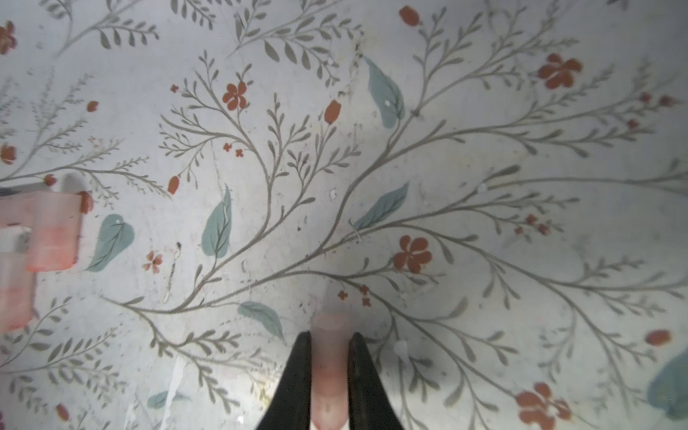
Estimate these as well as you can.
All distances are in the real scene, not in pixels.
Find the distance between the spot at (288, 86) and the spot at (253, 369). 12.5cm
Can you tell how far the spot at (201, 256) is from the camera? 11.7cm
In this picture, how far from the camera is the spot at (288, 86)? 11.1cm
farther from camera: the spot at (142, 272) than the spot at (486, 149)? yes
